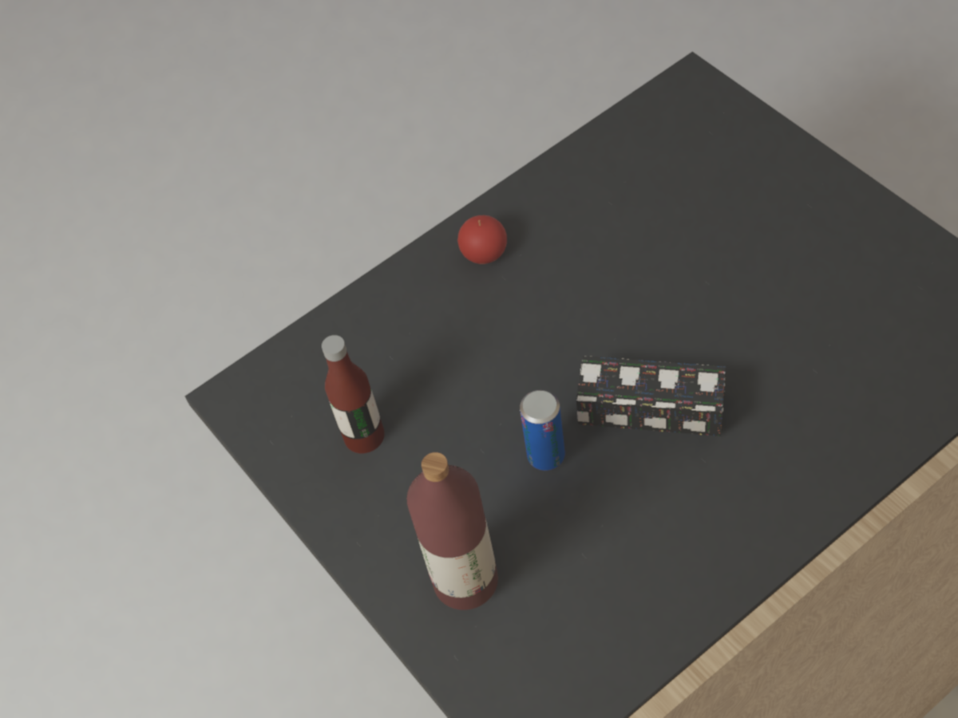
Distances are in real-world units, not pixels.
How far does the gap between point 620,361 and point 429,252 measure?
40.3cm

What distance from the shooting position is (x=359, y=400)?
184.0 centimetres

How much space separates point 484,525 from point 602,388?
1.038 feet

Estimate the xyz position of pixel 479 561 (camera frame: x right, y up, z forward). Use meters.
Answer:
(0.001, -0.255, 1.700)

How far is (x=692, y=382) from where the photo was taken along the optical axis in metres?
1.876

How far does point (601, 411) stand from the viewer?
1.893 m

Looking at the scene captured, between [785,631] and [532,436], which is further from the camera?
[532,436]

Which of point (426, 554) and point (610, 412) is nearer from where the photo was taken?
point (426, 554)

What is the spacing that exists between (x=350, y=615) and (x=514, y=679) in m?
0.849

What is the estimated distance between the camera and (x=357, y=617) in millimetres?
2522

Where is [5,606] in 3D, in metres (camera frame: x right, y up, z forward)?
(-0.917, -0.480, 2.615)

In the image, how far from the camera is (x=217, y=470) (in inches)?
107.83

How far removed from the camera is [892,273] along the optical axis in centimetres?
202.4

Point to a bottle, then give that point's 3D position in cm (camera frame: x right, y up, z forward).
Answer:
(453,533), at (-3.1, -20.8, 161.2)

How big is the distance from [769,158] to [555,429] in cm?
66.3

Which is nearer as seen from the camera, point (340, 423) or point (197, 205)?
point (340, 423)

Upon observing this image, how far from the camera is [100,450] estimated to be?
2.797 m

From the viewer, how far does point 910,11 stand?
3.266 metres
